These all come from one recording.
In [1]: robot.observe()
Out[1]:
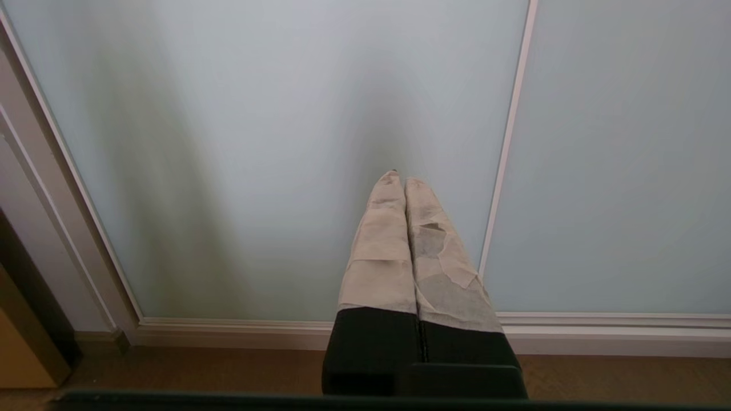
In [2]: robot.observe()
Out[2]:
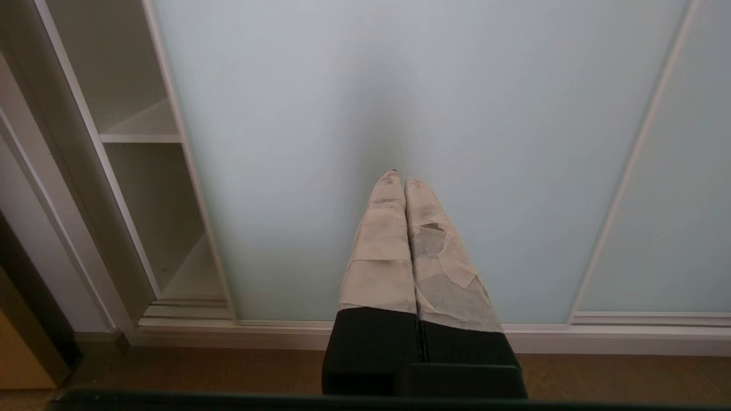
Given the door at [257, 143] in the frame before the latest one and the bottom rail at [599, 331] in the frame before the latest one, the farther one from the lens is the bottom rail.
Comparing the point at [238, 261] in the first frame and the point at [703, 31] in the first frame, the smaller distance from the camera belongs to the point at [703, 31] in the first frame.
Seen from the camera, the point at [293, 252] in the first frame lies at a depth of 77.6 centimeters.
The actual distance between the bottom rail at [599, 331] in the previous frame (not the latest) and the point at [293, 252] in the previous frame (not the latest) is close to 77.6 centimeters.
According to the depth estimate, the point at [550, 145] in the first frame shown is 66.3 centimeters from the camera.
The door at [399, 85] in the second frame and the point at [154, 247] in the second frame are 70.4 centimeters apart.
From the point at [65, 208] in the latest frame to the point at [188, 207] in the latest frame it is 37.2 centimeters.
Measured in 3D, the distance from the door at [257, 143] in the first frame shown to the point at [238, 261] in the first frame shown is 28.5 centimeters.
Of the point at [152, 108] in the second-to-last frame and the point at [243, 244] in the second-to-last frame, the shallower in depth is the point at [152, 108] in the second-to-last frame.
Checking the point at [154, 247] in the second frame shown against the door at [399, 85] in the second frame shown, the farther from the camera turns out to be the point at [154, 247] in the second frame shown.
